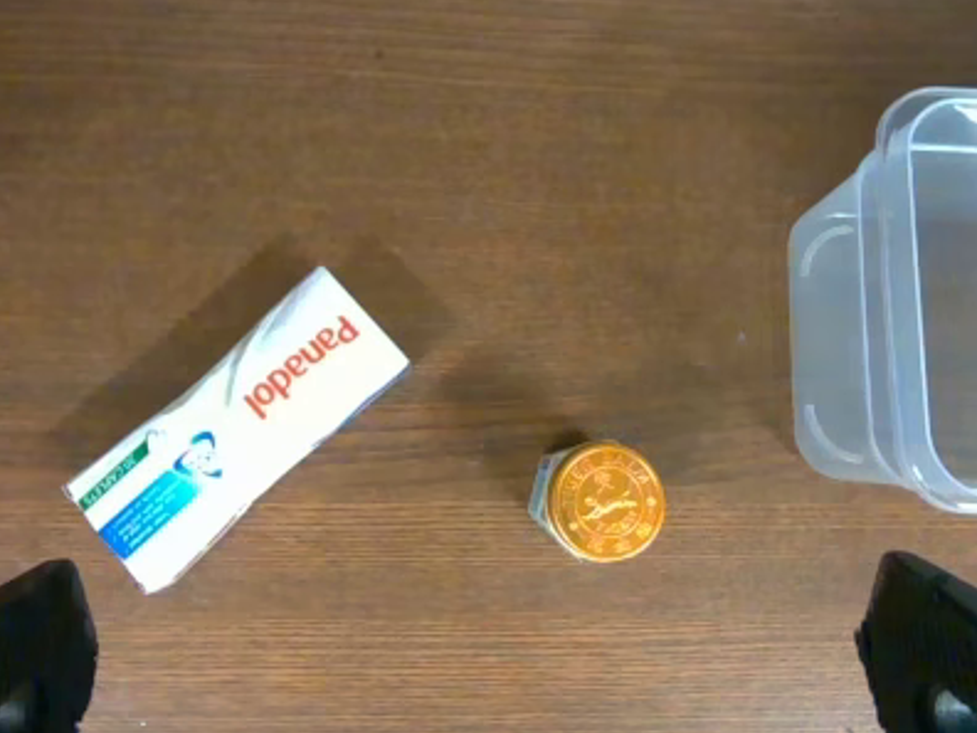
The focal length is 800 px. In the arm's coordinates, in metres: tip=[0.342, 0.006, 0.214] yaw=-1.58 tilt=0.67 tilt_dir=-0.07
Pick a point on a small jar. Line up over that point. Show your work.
Small jar: pixel (595, 504)
Where the gripper would land: (452, 524)
Error right in the picture ≈ 0.047 m
Error up in the picture ≈ 0.008 m
Picture right, in the arm's axes = (cos(yaw), sin(yaw)) = (cos(-1.58), sin(-1.58)) = (-0.009, -1.000)
Picture up, in the arm's axes = (-sin(yaw), cos(yaw)) = (1.000, -0.009)
Move = error right * picture right + error up * picture up = 0.047 * (-0.009, -1.000) + 0.008 * (1.000, -0.009) = (0.008, -0.047) m
Target = tip + move = (0.342, 0.006) + (0.008, -0.047) = (0.350, -0.041) m
Length of the move = sqrt(0.008^2 + (-0.047)^2) = 0.048 m
Lined up before moving (within 0.02 m)? 0.048 >= 0.02, so no
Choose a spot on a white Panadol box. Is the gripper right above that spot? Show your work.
White Panadol box: pixel (173, 484)
Where the gripper would land: (452, 524)
Error right in the picture ≈ -0.098 m
Error up in the picture ≈ 0.013 m
Picture right, in the arm's axes = (cos(yaw), sin(yaw)) = (cos(-1.58), sin(-1.58)) = (-0.009, -1.000)
Picture up, in the arm's axes = (-sin(yaw), cos(yaw)) = (1.000, -0.009)
Move = error right * picture right + error up * picture up = -0.098 * (-0.009, -1.000) + 0.013 * (1.000, -0.009) = (0.014, 0.098) m
Target = tip + move = (0.342, 0.006) + (0.014, 0.098) = (0.356, 0.104) m
Length of the move = sqrt(0.014^2 + 0.098^2) = 0.099 m
Lined up (within 0.02 m)? 0.099 >= 0.02, so no
